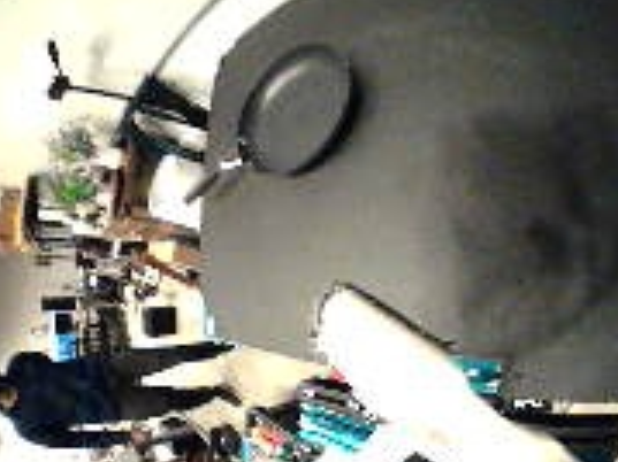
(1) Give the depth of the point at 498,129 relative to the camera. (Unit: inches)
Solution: 11.3 inches.
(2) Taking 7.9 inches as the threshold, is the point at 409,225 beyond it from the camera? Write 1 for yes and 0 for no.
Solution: 1
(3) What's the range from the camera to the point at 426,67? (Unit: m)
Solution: 0.360 meters.
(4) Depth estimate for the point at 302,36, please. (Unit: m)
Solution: 0.559 meters.
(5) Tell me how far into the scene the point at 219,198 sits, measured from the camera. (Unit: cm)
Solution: 65.2 centimeters.
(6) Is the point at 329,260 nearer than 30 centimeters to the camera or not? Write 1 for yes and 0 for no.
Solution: 0
